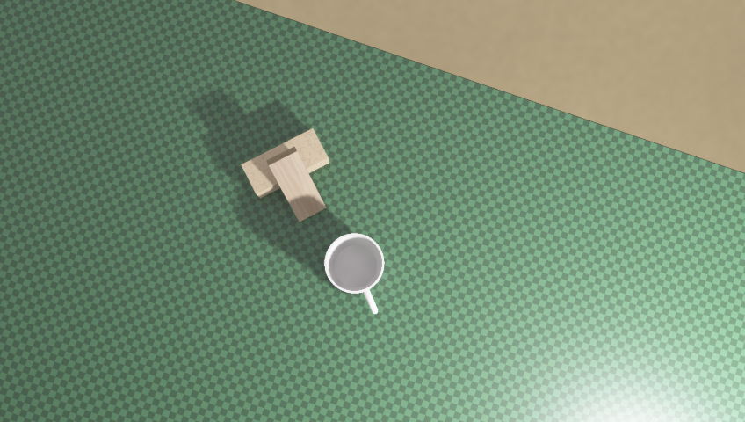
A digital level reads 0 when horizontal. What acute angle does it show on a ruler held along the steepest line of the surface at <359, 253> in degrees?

0

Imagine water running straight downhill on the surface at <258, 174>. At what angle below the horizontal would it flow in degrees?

0

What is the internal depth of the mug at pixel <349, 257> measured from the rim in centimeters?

9.1

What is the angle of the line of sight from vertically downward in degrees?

7

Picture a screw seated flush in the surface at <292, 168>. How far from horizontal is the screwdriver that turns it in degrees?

52

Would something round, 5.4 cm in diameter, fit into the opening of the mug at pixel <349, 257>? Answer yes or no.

yes

